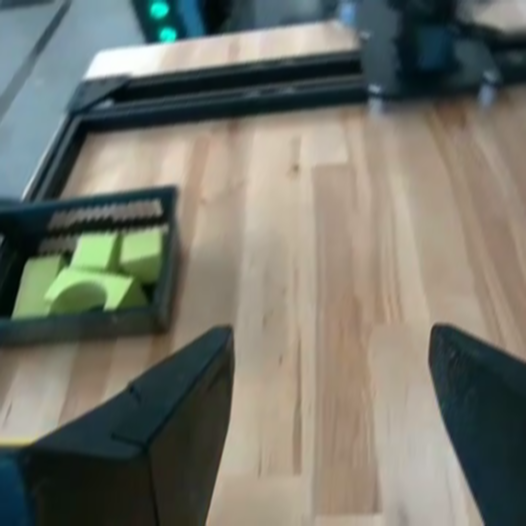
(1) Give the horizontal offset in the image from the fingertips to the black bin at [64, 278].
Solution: left: 0.178 metres
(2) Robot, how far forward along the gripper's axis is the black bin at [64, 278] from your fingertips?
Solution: about 0.221 metres
